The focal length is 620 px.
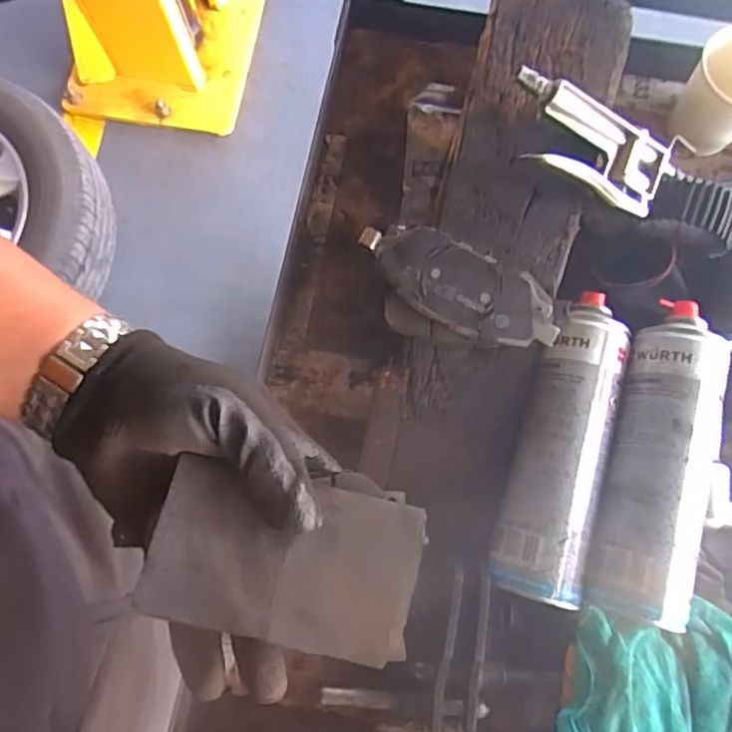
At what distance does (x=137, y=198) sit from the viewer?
1471mm

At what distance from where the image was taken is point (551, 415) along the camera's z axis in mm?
417

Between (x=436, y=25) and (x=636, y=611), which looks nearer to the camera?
(x=636, y=611)

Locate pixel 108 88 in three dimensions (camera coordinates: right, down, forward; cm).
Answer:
(-60.3, -64.9, 145.2)

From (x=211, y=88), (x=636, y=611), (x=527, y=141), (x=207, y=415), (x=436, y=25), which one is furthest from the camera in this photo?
(x=211, y=88)

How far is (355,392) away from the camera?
484mm

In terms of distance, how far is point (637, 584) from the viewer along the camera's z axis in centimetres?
38.8

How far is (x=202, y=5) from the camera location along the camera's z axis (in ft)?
4.926

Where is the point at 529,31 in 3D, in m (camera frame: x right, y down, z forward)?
(0.121, -0.248, 0.460)

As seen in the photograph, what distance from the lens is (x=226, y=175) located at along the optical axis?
4.786 ft

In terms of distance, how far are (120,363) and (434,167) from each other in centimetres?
31.0

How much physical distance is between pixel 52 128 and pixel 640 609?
1.343m

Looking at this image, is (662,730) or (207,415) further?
(662,730)

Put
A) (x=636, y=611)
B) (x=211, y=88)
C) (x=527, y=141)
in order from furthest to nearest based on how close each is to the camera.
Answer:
(x=211, y=88) > (x=527, y=141) > (x=636, y=611)

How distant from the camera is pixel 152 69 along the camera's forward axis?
1418mm

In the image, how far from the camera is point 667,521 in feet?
1.287

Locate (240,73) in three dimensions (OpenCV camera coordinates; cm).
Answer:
(-29.3, -68.4, 145.2)

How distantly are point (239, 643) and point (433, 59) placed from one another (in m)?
0.469

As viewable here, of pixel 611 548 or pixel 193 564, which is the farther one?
pixel 611 548

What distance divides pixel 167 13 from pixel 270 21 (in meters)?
0.242

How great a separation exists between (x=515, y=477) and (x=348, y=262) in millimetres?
208

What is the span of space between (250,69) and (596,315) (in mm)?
1253

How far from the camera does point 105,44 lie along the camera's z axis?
1385mm
